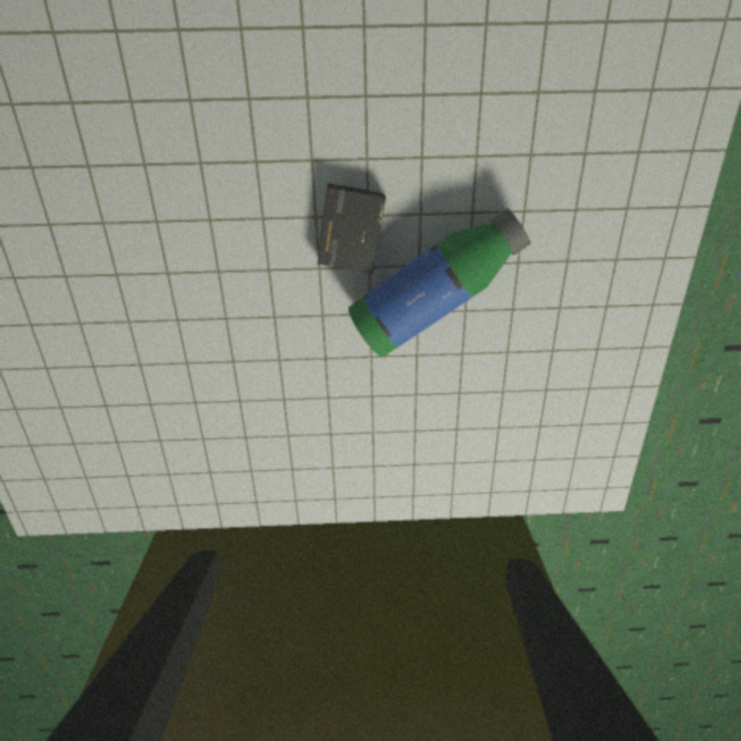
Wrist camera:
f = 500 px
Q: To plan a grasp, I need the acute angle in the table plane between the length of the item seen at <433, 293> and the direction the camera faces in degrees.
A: approximately 58 deg
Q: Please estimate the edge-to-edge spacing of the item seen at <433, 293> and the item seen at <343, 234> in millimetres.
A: approximately 9 mm
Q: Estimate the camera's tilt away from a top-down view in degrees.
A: approximately 28 deg
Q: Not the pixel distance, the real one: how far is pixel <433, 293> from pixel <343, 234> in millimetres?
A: approximately 74 mm
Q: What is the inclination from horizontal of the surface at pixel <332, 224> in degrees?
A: approximately 0 deg
